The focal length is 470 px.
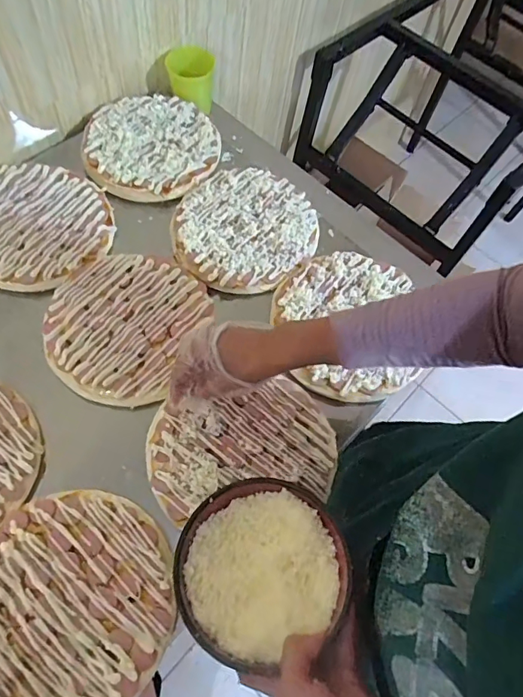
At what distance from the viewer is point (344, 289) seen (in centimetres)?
61.7

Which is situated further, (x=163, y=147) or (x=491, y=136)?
(x=491, y=136)

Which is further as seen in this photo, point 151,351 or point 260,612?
point 151,351

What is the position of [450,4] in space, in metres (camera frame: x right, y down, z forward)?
(0.572, -1.045, 1.449)

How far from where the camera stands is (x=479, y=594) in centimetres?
24.8

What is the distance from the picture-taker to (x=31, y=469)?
48.9 cm

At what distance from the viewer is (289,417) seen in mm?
538

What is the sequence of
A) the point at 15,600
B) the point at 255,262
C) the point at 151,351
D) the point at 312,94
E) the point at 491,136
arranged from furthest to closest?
the point at 491,136 → the point at 312,94 → the point at 255,262 → the point at 151,351 → the point at 15,600

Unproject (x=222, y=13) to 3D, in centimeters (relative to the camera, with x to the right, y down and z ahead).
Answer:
(-6.5, -56.4, 79.0)

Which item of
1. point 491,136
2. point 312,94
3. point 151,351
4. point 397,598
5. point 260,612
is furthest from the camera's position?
point 491,136

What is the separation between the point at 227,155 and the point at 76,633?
2.077 ft

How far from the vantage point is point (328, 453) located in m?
0.523

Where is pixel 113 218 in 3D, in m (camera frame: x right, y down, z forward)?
(-0.204, -0.180, 0.642)

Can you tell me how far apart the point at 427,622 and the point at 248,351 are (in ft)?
0.789

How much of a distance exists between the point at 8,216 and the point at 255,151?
0.385m

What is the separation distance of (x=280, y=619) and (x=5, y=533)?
0.280 meters

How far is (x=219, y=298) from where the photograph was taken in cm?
60.5

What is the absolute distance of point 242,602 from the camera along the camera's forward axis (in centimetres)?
39.6

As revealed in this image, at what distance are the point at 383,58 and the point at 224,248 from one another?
2.721 ft

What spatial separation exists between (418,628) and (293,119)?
3.678ft

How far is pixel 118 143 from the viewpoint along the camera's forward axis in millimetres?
676

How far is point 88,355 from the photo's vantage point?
0.545 meters

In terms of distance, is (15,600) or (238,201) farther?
(238,201)
